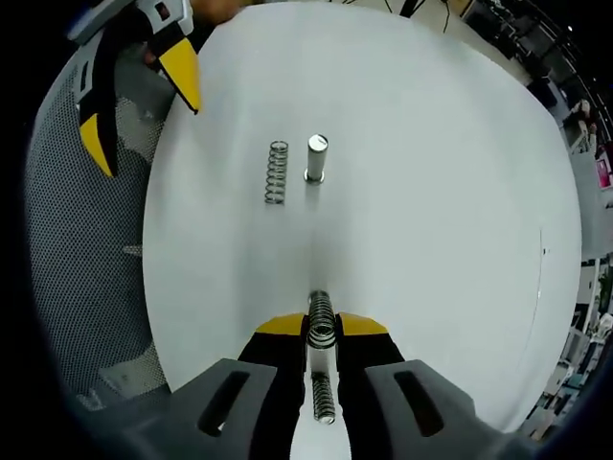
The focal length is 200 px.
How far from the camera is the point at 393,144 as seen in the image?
0.170 m

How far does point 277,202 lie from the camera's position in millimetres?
159

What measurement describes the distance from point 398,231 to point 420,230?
0.022 metres

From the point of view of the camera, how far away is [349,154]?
0.546 ft

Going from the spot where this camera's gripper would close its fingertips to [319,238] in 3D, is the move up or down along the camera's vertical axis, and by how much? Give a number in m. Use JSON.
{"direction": "up", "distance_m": 0.053}

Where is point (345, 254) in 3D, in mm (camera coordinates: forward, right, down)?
(156, 24, 21)

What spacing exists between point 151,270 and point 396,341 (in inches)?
9.37

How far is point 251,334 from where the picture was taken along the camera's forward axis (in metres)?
0.145

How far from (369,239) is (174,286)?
0.579 ft

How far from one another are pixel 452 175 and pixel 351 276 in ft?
0.485

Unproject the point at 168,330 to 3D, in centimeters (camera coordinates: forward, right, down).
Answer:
(14.1, -14.3, 10.1)

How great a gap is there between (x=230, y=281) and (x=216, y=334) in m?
0.053

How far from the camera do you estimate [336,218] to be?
159 mm

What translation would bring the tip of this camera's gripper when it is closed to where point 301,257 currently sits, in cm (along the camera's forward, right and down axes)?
(2.9, -1.4, -3.9)

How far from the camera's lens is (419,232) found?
161 millimetres

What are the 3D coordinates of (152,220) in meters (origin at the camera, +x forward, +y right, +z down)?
(0.153, -0.159, -0.006)

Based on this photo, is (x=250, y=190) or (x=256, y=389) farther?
(x=250, y=190)

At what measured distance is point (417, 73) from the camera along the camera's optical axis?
18.8 cm

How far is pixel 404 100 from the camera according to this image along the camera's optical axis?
0.587ft

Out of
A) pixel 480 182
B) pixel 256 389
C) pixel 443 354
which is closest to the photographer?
pixel 256 389

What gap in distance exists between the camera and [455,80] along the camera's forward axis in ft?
0.636

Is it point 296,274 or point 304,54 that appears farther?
point 304,54

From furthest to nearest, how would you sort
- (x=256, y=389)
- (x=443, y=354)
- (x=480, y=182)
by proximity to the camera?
(x=480, y=182), (x=443, y=354), (x=256, y=389)

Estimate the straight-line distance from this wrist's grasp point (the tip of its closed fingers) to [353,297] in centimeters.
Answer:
3.9

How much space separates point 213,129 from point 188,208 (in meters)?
0.080

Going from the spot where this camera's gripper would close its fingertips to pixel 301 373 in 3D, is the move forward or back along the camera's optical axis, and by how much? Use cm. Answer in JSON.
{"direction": "back", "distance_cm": 6.6}

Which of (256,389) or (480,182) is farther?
(480,182)
